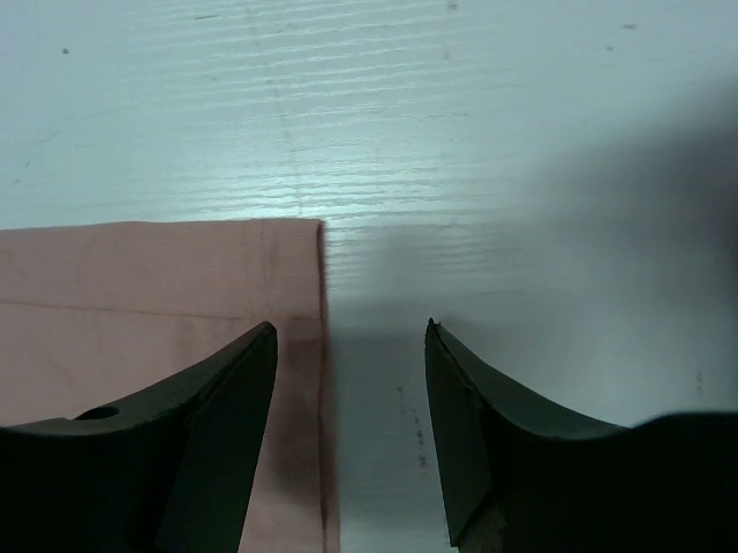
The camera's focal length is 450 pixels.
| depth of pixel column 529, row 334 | 16.7cm |
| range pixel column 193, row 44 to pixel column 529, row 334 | 16.3cm |
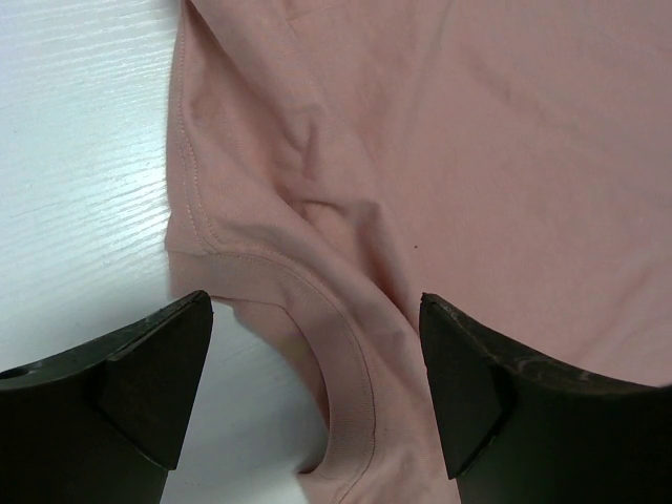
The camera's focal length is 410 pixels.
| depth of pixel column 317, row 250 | 19.4cm |
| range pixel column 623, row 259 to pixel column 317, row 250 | 21.7cm |
